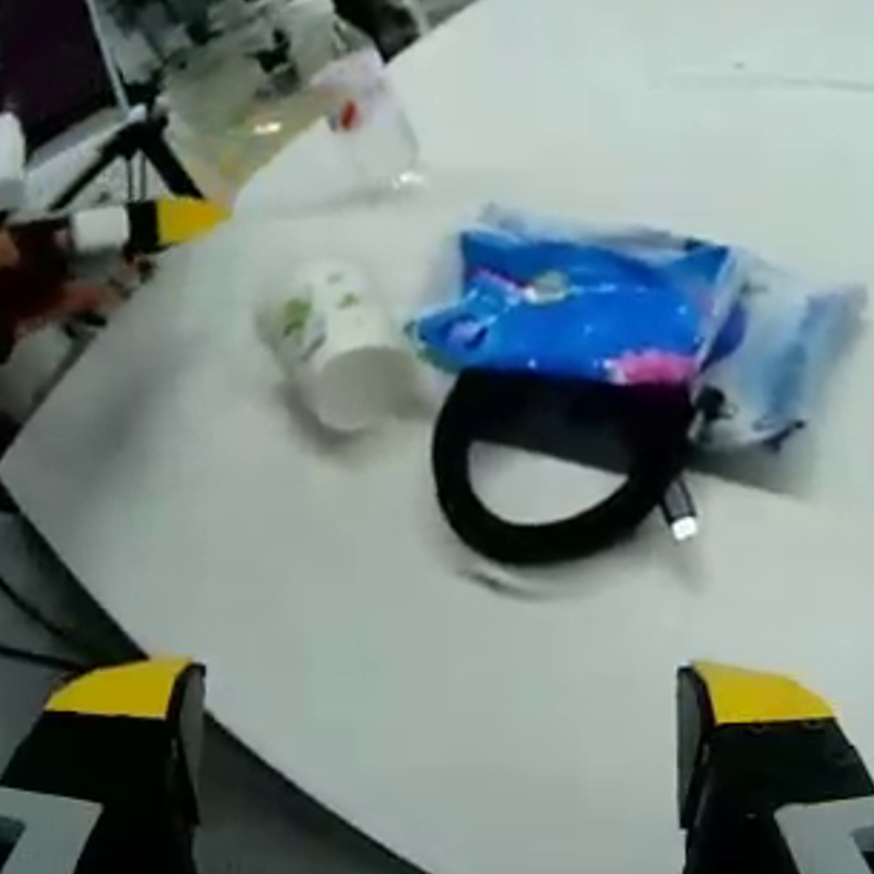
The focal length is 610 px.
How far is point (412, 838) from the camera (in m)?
0.17
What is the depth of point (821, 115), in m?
0.35
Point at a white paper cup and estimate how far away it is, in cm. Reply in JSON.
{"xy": [335, 347], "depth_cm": 27.9}
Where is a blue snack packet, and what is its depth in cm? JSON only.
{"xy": [601, 307], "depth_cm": 25.1}
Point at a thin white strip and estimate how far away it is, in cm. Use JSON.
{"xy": [824, 87], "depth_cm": 37.5}
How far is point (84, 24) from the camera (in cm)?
46.5
